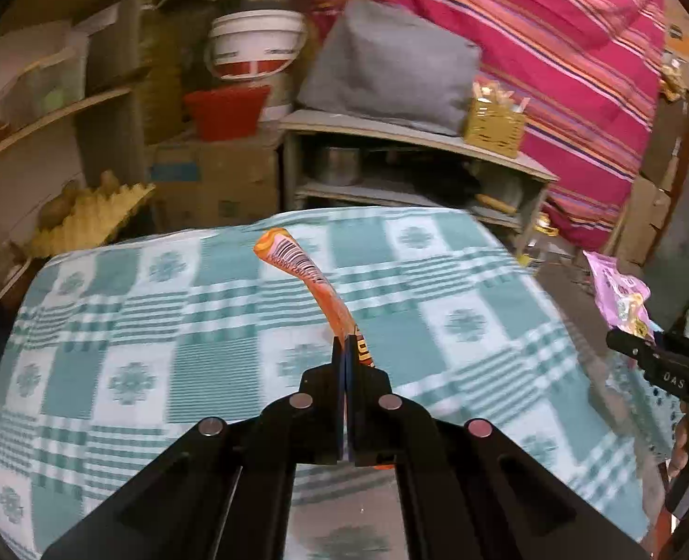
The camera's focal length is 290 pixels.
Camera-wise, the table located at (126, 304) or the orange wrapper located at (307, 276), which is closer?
orange wrapper
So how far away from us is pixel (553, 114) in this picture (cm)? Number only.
77.4
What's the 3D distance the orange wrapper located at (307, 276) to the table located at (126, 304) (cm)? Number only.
24.9
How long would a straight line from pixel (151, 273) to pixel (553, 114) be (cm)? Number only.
133.5
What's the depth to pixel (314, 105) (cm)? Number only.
76.3
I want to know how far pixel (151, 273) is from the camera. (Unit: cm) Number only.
28.4
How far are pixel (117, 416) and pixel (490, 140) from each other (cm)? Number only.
88.1
